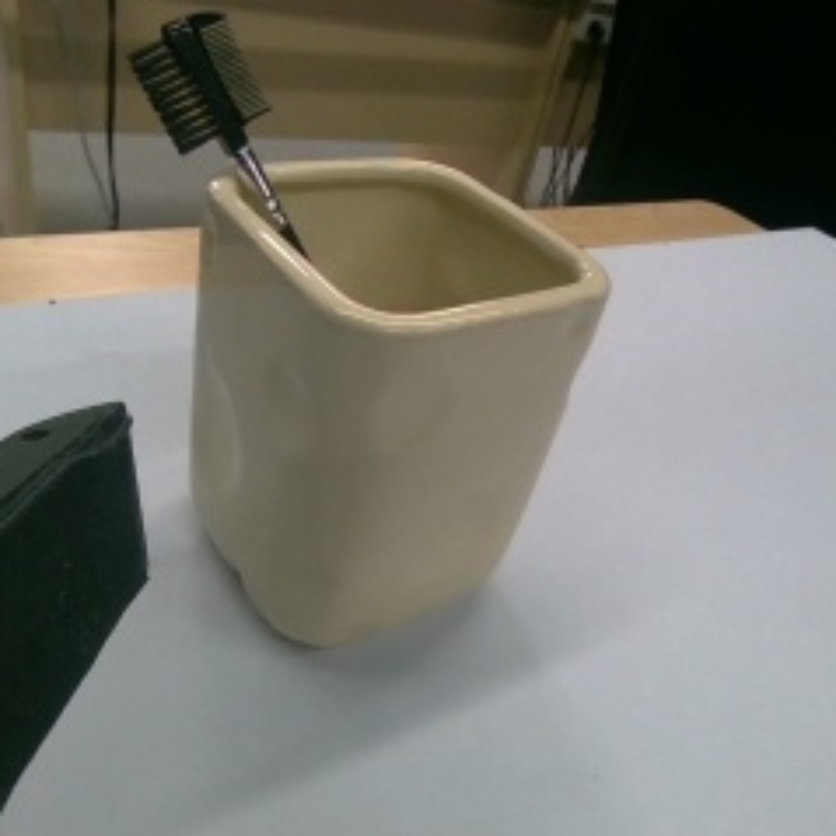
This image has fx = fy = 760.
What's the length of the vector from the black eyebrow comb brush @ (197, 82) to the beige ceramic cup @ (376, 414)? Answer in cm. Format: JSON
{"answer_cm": 8.4}
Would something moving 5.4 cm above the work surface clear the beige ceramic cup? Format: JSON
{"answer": false}
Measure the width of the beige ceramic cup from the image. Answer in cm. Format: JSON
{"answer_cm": 9.3}
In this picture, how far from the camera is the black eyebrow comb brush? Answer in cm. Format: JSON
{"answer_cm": 16.5}
